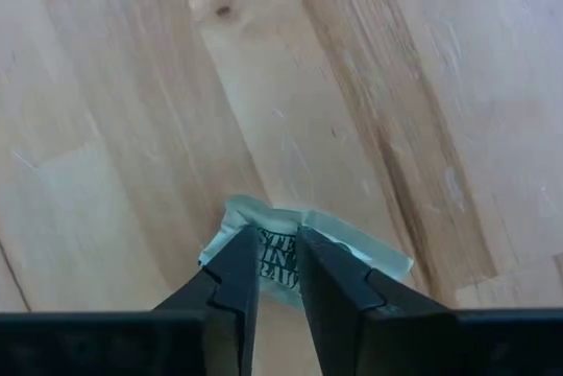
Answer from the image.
* **the pale green Stevia packet at x=277, y=222 gripper-relative location (centimeters; count left and up and forward as positive):** (+0.3, +0.9, -0.2)
